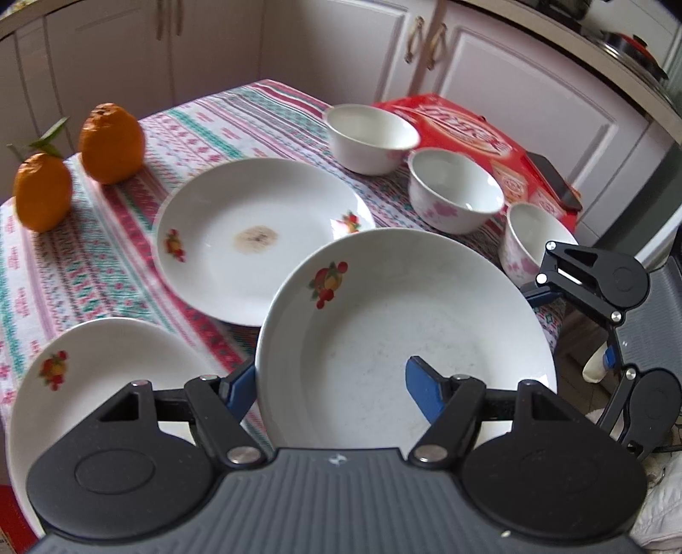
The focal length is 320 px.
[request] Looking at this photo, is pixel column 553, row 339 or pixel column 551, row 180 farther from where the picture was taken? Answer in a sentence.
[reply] Of pixel column 553, row 339 and pixel column 551, row 180, the one with the larger depth is pixel column 551, row 180.
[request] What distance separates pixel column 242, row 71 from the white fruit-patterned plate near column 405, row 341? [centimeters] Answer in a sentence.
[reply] The segment joining pixel column 242, row 71 and the white fruit-patterned plate near column 405, row 341 has a length of 120.0 cm.
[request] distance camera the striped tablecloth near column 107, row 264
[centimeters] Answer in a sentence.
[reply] The striped tablecloth near column 107, row 264 lies at roughly 22.7 cm from the camera.
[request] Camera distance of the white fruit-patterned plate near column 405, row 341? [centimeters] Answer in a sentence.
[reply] Measured from the camera, the white fruit-patterned plate near column 405, row 341 is 18.5 cm away.
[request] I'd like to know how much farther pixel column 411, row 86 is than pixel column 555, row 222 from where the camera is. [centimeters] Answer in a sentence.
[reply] Depth-wise, pixel column 411, row 86 exceeds pixel column 555, row 222 by 42.6 cm.
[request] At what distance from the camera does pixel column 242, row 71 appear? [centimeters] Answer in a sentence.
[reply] Relative to the camera, pixel column 242, row 71 sits at a depth of 94.9 cm.
